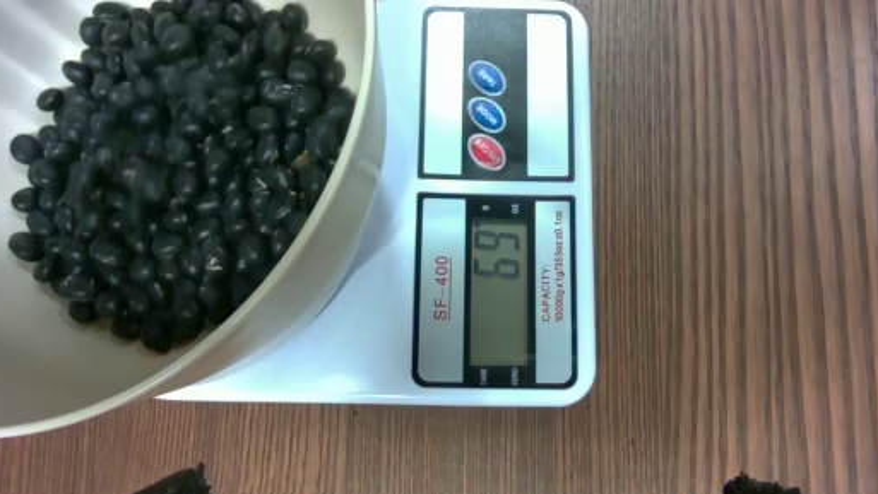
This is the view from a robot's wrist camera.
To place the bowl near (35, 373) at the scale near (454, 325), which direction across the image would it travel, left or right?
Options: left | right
right
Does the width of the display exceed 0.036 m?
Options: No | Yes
No
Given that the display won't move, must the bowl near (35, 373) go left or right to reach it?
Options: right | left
right
